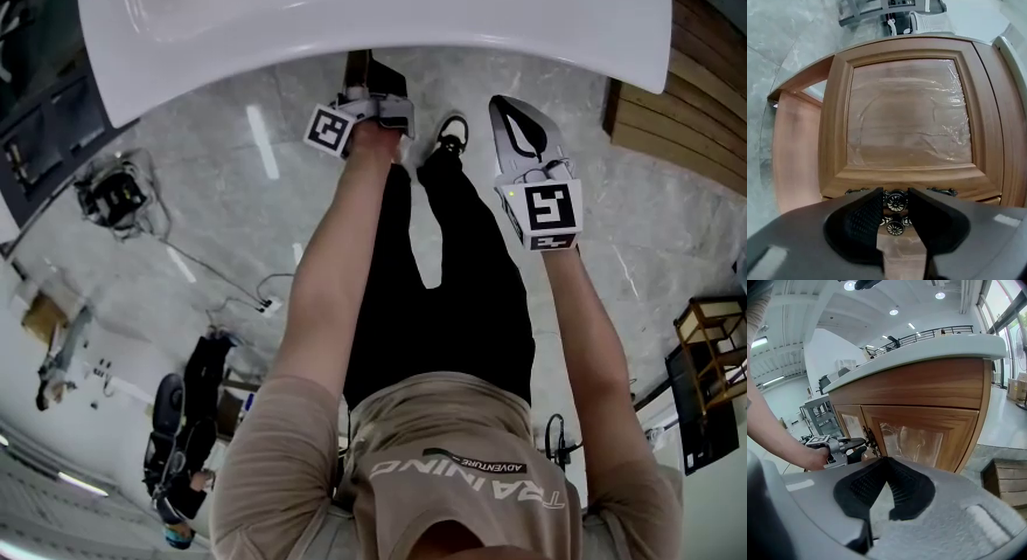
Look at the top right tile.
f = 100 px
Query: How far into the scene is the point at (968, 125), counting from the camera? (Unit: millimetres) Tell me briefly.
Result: Somewhere near 116 millimeters.
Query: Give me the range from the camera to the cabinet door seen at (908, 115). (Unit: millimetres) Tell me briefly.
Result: Estimated at 130 millimeters.
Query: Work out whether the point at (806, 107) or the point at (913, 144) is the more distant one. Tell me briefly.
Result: It's the point at (806, 107).
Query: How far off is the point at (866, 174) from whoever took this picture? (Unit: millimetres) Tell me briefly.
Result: Roughly 132 millimeters.
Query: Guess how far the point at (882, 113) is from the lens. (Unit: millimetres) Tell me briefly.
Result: About 137 millimeters.
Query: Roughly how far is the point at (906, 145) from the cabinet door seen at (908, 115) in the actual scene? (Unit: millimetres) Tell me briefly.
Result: roughly 39 millimeters
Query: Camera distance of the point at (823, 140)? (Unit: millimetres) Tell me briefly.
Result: I'd say 146 millimeters.
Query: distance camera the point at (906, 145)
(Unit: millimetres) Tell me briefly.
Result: The camera is 128 millimeters from the point at (906, 145).
